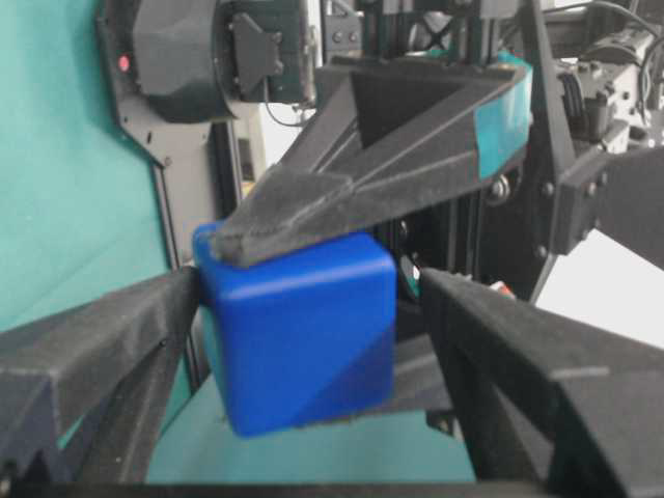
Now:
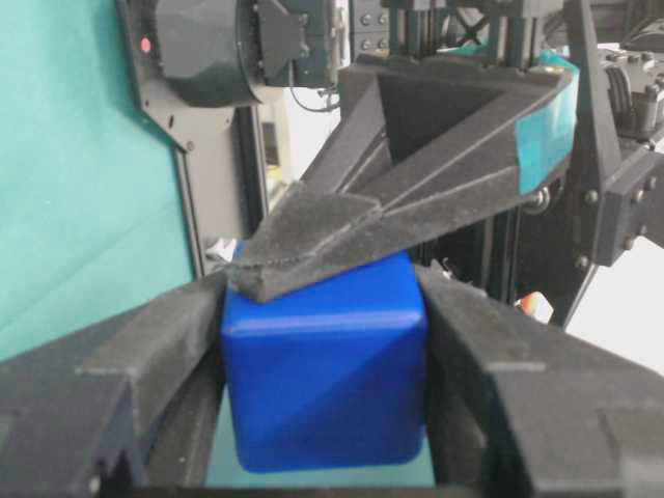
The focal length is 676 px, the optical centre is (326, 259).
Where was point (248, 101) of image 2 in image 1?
[224, 116]
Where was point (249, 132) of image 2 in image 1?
[226, 150]
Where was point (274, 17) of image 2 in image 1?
[249, 34]
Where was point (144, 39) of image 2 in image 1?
[122, 58]
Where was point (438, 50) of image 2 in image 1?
[406, 53]
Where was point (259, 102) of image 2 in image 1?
[235, 117]
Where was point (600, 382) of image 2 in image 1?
on the gripper
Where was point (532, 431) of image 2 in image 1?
on the gripper
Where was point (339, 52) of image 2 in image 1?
[313, 68]
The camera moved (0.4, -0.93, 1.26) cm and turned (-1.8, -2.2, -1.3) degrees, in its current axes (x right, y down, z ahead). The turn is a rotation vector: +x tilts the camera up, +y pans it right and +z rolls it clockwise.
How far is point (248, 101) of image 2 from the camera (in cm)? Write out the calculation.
Match in image 1: (224, 116)
Lens distortion: small
With the camera's turn undone = (224, 116) rotated by (1.8, 2.2, 1.3) degrees = (253, 92)
Disparity in y = 92 - 101 = -9 px, too small to triangulate
Depth by eye: about 55.7 cm
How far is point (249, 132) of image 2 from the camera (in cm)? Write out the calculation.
Match in image 1: (226, 150)
Lens distortion: small
With the camera's turn undone = (226, 150) rotated by (1.8, 2.2, 1.3) degrees = (255, 127)
Disparity in x = 255 - 249 = 6 px, too small to triangulate
Depth by eye: about 70.9 cm
